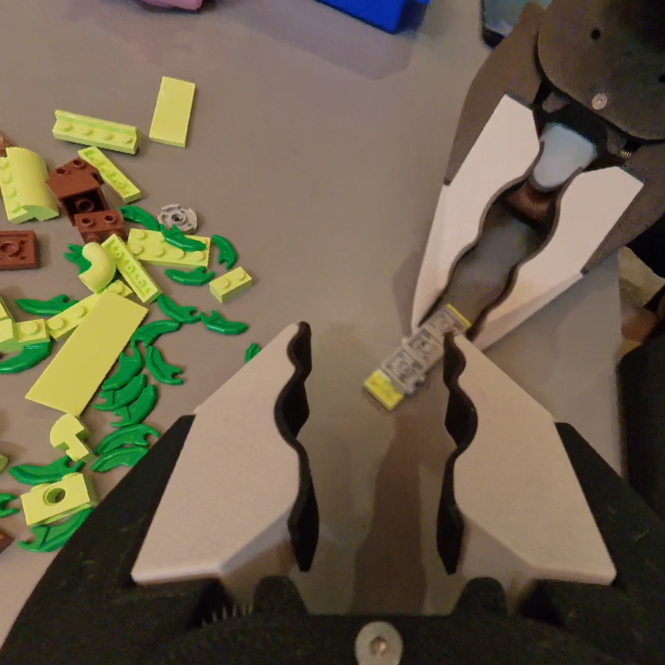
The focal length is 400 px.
[INFO] measured distance pixel (385, 209) to the grey table located at (321, 153): 2.0 inches
[INFO] range pixel (611, 191) to pixel (199, 32): 10.2 inches
[INFO] d_depth(pixel (596, 341), pixel (188, 364)): 1.7 inches
[INFO] range offset pixel (199, 32) behind pixel (425, 509): 5.0 inches
